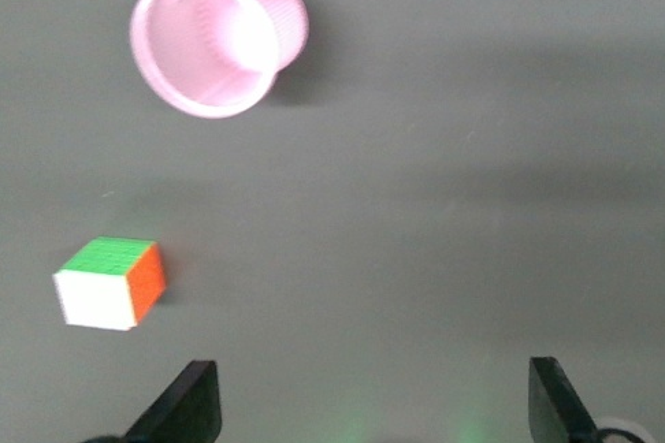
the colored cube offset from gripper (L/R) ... 26cm left
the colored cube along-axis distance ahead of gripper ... 31cm
